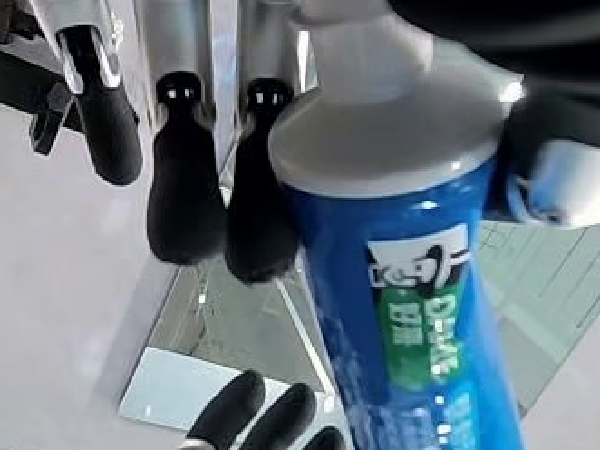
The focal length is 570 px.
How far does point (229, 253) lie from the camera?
122mm

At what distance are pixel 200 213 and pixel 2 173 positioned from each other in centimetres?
56.8

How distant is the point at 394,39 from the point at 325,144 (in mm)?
22

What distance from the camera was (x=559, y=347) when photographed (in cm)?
85.6

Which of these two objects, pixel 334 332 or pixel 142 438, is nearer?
pixel 334 332

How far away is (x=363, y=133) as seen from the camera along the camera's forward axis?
10.0cm

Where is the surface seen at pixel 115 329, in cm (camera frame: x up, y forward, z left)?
(-13.9, 73.5, 24.6)

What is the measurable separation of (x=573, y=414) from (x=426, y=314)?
0.895 meters

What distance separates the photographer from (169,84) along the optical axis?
0.123 m

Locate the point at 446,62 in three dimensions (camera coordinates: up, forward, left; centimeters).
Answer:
(2.9, 10.0, -2.6)

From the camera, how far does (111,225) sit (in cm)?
66.1

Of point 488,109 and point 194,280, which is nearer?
point 488,109

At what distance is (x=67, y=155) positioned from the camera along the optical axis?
60.4 centimetres

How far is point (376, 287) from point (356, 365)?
0.078 ft

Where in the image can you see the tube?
(414,323)

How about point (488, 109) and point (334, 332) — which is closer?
point (488, 109)

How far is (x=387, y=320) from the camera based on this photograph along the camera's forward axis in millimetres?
118

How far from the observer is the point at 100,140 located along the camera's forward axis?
0.148 m
